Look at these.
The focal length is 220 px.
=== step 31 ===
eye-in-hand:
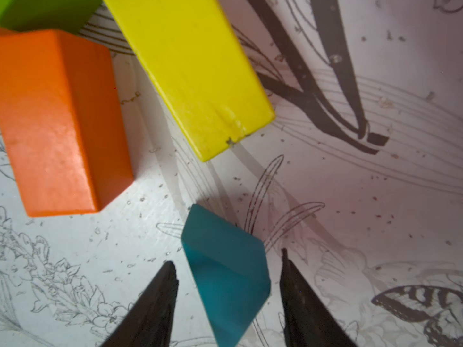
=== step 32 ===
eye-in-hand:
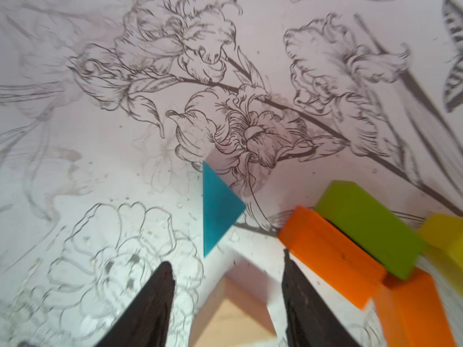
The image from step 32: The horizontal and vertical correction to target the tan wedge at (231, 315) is 0.002 metres to the right and 0.061 metres down.
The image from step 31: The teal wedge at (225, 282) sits 0.011 metres from the gripper's fingertips.
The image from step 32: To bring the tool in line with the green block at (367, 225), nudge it right.
